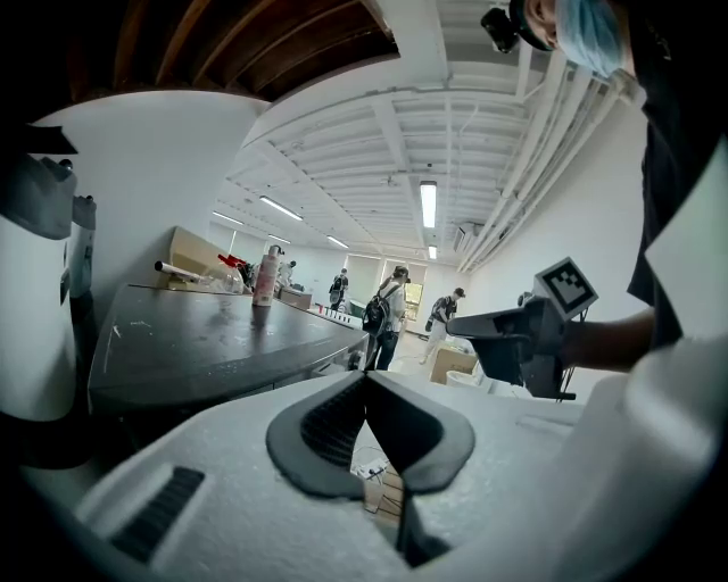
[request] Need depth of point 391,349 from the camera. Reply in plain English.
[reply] It's 6.1 feet away.
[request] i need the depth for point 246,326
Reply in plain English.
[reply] About 1.1 feet from the camera.
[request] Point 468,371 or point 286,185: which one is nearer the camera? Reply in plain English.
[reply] Point 468,371 is nearer.
